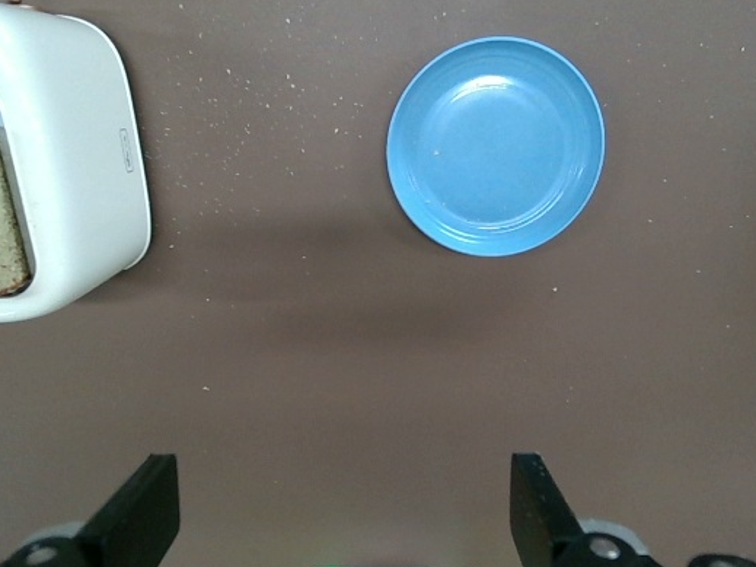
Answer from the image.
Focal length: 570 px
- Does the blue plate @ (495, 140) measure less than 40 centimeters from side to side?
A: No
B: Yes
- B
